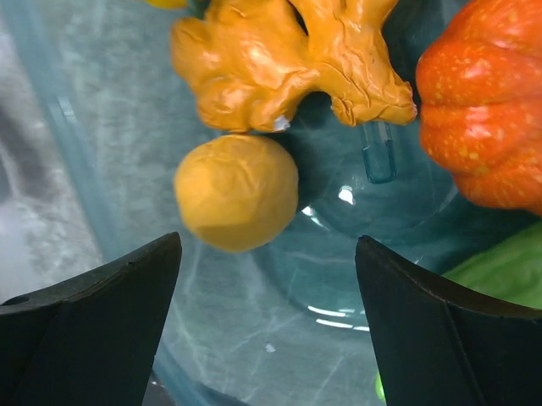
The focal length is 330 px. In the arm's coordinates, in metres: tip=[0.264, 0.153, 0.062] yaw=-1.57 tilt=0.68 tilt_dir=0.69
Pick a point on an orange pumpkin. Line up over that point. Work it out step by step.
Orange pumpkin: pixel (478, 75)
Spot straight below the gripper: (281, 228)
Error right in the picture ≈ 0.070 m
Error up in the picture ≈ 0.071 m
Picture right, in the arm's axes = (cos(yaw), sin(yaw)) = (cos(-1.57), sin(-1.57)) = (0.001, -1.000)
Picture up, in the arm's axes = (-sin(yaw), cos(yaw)) = (1.000, 0.001)
Move = error right × picture right + error up × picture up = 0.070 × (0.001, -1.000) + 0.071 × (1.000, 0.001) = (0.071, -0.070) m
New position = tip + move = (0.264, 0.153) + (0.071, -0.070) = (0.335, 0.083) m
Distance to move = √(0.071² + (-0.070)²) = 0.100 m
Already lined up (within 0.02 m)? 0.100 ≥ 0.02, so no
